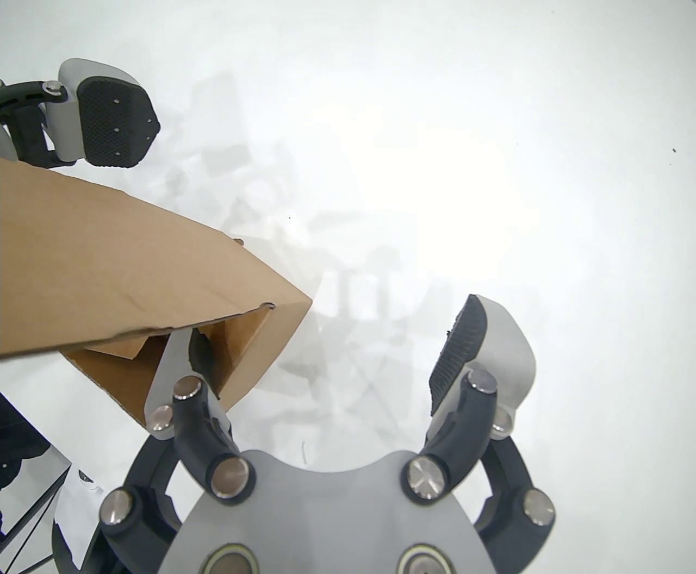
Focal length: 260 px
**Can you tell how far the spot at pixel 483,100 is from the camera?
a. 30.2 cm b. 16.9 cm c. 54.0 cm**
b

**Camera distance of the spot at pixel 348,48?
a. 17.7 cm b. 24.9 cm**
a

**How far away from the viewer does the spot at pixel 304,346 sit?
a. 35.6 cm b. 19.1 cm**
b

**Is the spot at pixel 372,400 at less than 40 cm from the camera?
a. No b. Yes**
b

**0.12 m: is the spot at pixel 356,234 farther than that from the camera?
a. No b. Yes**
b

